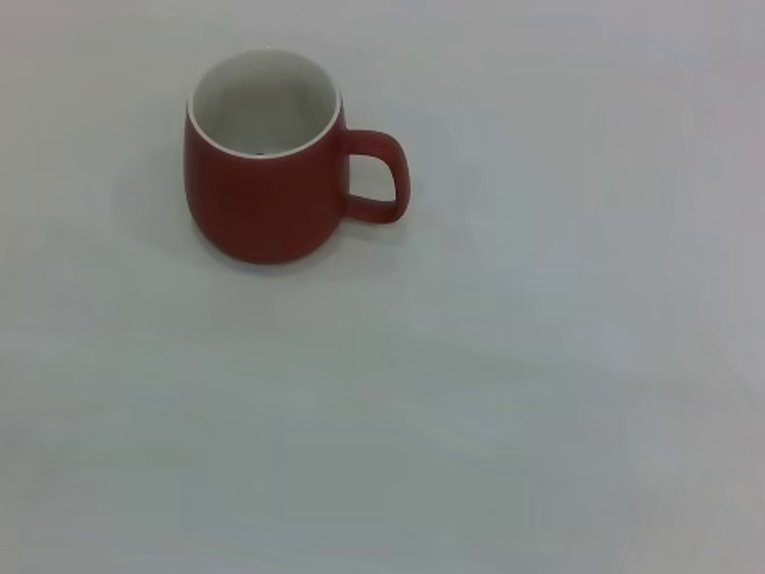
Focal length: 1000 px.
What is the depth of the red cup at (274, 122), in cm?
53.4
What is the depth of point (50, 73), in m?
0.654
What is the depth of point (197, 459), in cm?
51.8
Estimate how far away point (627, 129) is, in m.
0.617
